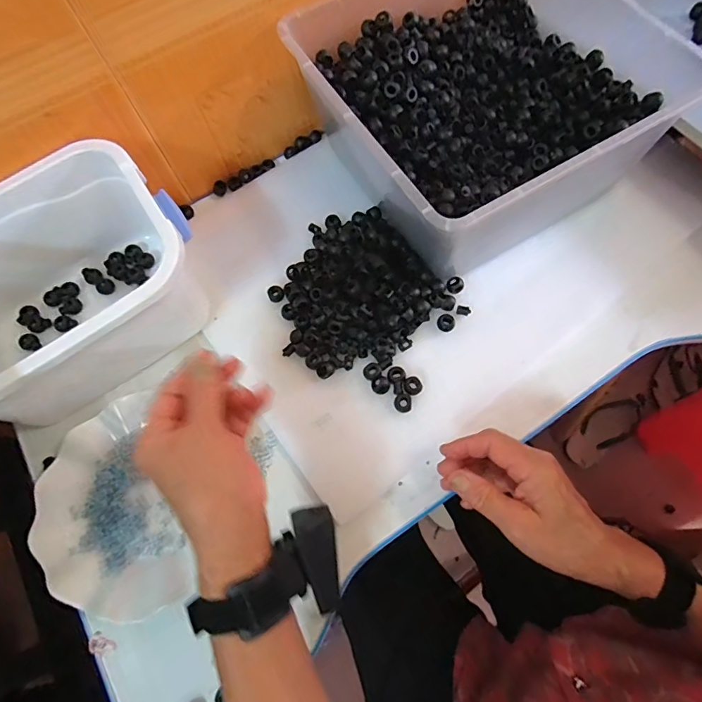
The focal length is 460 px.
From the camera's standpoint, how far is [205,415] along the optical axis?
12.47 inches

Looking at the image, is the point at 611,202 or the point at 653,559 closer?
the point at 653,559

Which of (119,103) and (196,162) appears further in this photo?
(196,162)

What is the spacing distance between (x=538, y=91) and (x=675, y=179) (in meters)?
0.20

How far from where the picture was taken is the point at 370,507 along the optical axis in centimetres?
41.6

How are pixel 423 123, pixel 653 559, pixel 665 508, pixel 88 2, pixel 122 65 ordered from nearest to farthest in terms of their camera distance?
pixel 653 559 → pixel 88 2 → pixel 122 65 → pixel 423 123 → pixel 665 508

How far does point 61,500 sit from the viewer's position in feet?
1.41

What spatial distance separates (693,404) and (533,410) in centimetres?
82.9

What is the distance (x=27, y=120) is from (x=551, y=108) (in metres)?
0.50

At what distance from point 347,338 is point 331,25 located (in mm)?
323

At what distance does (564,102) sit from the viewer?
0.47 m

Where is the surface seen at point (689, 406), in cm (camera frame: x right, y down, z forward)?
(77.3, 12.7, 101.2)

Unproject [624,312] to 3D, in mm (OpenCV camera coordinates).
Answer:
(288, -40, 469)

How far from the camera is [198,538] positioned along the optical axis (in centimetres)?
29.1

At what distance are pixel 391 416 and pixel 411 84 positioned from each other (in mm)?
336

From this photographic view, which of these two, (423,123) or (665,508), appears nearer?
(423,123)

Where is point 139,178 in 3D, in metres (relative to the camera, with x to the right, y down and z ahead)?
(-0.187, -0.154, 0.419)

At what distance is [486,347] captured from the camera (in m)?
0.46

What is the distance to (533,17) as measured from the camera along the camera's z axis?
511 mm

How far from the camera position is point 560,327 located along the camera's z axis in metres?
0.47

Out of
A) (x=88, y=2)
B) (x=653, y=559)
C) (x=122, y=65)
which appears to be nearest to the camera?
(x=653, y=559)

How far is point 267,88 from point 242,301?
236mm

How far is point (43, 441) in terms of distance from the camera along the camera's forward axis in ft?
1.55
